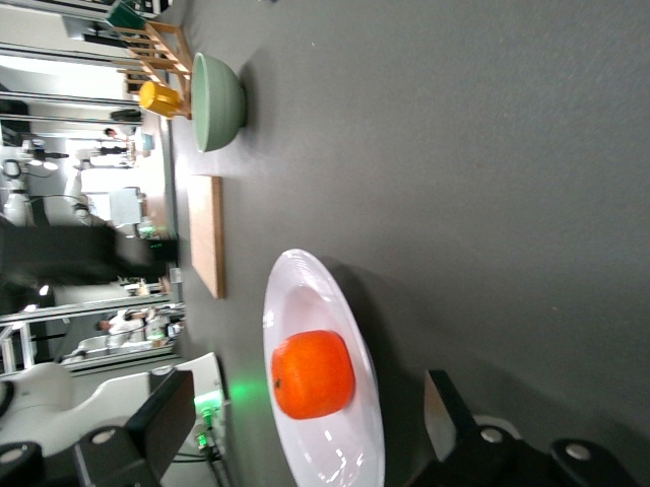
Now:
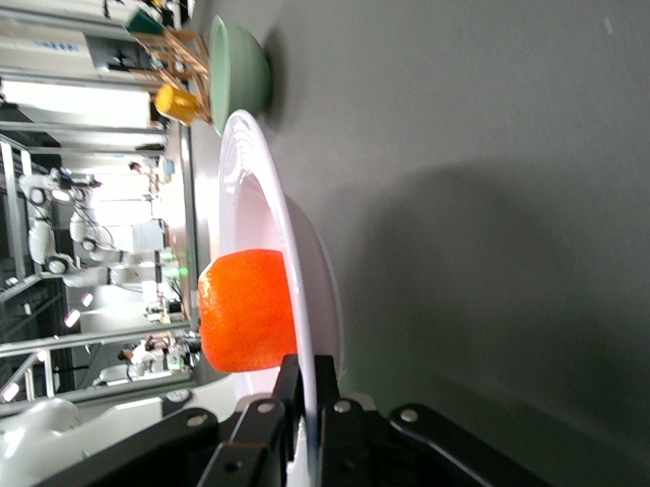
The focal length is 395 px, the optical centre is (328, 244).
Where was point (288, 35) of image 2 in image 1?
[260, 77]
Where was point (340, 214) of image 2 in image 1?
[296, 240]
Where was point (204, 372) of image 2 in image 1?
[185, 345]
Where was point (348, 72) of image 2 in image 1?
[303, 133]
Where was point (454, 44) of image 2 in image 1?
[367, 148]
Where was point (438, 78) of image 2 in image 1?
[358, 166]
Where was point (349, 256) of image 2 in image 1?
hidden
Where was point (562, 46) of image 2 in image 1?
[417, 179]
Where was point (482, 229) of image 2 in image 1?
[379, 278]
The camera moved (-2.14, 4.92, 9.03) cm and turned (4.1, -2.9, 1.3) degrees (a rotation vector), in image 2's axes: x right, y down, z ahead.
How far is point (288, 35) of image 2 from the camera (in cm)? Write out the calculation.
Same point in image 1: (260, 77)
Lens distortion: small
Without the rotation = (260, 77) rotated by (-4.1, 2.9, -1.3) degrees = (279, 112)
Disparity in y = 112 - 35 = 77 px
Pixels from centre = 112 - 244 = -132 px
Depth = (focal length * move down - pixels from centre * move ahead) / disparity = (395 * 4.92 - (-132) * 9.03) / 77 = (1943.4 - (-1191.96)) / 77 = 3135.36 / 77 = 40.7 cm
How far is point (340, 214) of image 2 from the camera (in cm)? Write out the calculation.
Same point in image 1: (296, 240)
Lens distortion: small
Without the rotation = (296, 240) rotated by (-4.1, 2.9, -1.3) degrees = (316, 269)
Disparity in y = 269 - 214 = 55 px
Pixels from centre = 269 - 244 = 25 px
Depth = (focal length * move down - pixels from centre * move ahead) / disparity = (395 * 4.92 - 25 * 9.03) / 55 = (1943.4 - 225.75) / 55 = 1717.65 / 55 = 31.2 cm
